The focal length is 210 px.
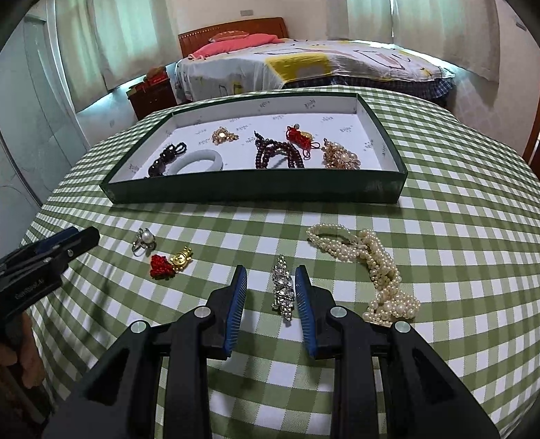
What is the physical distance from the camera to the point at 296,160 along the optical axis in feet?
0.673

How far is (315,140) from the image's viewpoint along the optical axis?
24.5 cm

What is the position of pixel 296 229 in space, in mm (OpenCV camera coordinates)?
(21, 8, 163)

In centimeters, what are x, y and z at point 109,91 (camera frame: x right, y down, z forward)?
(-173.2, -137.0, 148.9)

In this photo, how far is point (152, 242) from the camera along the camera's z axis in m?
0.170

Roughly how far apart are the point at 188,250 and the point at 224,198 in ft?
0.193

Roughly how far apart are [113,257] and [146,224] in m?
0.050

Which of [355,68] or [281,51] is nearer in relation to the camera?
[355,68]

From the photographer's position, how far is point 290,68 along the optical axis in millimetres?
501

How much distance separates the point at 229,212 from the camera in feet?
0.607

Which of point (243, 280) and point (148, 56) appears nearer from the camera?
point (243, 280)

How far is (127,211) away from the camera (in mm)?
213

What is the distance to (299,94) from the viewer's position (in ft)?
0.944

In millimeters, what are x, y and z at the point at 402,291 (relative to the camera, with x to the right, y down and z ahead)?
(83, 46, 110)

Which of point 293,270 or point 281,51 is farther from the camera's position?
point 281,51

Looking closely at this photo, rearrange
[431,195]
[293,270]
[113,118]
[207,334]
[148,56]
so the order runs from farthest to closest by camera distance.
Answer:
[113,118] → [148,56] → [431,195] → [293,270] → [207,334]

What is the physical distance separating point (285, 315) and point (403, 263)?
89mm

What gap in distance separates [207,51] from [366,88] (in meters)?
1.895

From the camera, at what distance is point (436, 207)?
0.154 metres

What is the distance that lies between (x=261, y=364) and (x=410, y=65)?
4.425ft

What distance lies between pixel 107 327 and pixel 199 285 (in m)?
0.095

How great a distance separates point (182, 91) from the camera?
6.226 feet

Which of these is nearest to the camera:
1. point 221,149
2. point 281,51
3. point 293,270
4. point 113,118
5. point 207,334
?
point 207,334
